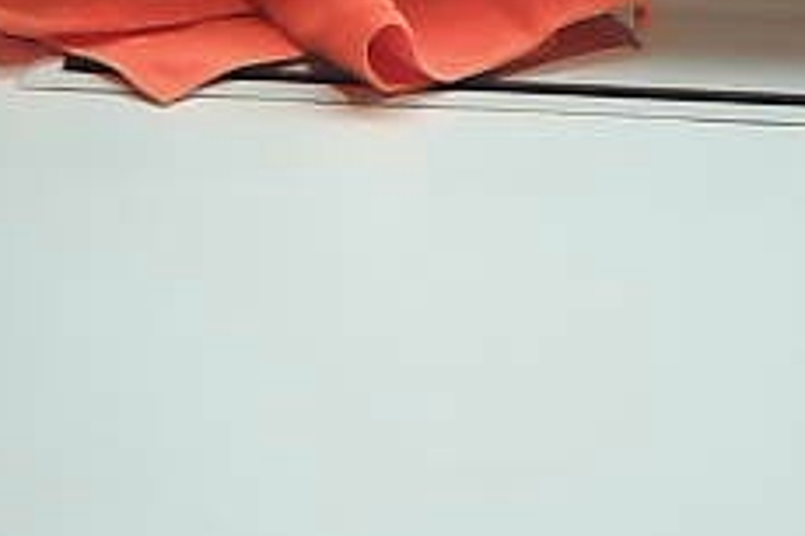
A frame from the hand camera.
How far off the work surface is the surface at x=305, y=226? 0.0cm
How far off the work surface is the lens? 24.3cm
